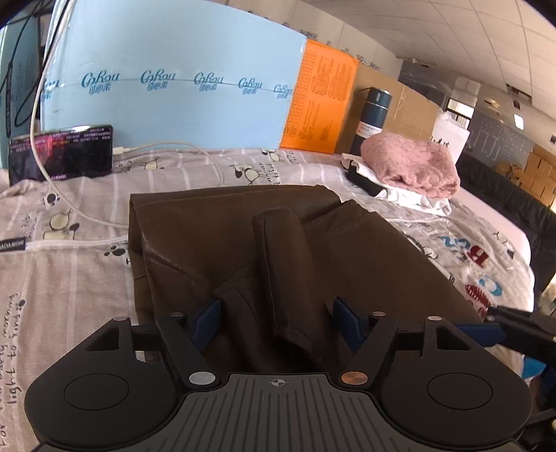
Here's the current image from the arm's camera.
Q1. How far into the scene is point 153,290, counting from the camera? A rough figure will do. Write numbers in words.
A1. Fourteen centimetres.

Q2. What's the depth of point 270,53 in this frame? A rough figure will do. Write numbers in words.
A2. Thirty-nine centimetres.

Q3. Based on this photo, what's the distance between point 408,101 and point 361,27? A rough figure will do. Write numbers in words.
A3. Four hundred ninety centimetres.

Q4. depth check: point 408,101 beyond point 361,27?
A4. No.

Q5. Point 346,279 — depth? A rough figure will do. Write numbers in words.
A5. Seventeen centimetres.

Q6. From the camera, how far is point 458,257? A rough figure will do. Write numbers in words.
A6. Thirty-two centimetres.

